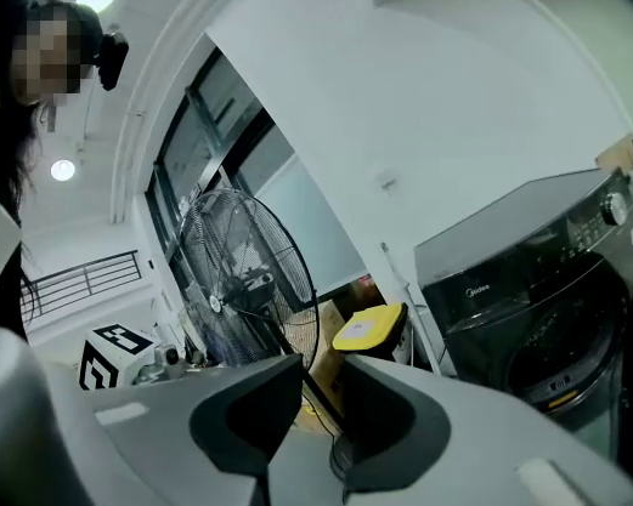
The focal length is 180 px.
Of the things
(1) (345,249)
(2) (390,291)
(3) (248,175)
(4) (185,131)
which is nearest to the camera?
(2) (390,291)

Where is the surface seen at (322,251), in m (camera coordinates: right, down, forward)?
(0.054, -0.012, 1.642)

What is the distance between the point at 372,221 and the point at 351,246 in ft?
1.50

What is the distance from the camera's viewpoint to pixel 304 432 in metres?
0.95

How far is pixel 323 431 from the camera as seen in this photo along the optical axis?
2.831ft

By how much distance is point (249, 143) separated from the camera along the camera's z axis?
1.80m

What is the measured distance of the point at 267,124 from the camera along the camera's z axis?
1.67 meters

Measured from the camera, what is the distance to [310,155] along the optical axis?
115.8 centimetres

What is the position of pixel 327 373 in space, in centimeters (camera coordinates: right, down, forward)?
(6.5, 75.1, 100.5)

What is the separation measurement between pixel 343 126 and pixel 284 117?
0.47 meters

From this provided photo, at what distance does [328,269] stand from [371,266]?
0.58 m

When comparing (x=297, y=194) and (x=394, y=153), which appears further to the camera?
(x=297, y=194)

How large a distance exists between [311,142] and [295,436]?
2.04 meters

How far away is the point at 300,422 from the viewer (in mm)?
941

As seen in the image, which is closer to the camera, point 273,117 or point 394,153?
point 394,153

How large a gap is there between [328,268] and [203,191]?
185.6 cm

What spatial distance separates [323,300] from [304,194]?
1024 mm

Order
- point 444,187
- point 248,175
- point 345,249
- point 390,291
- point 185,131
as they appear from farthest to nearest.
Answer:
1. point 185,131
2. point 248,175
3. point 345,249
4. point 390,291
5. point 444,187

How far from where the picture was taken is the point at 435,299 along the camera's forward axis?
0.33 meters

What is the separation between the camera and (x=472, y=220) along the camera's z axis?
55.7 centimetres

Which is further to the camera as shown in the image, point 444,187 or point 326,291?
point 326,291

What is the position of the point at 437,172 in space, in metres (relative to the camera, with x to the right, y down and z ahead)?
(0.652, -0.447, 0.850)

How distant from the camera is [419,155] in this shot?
2.869 feet
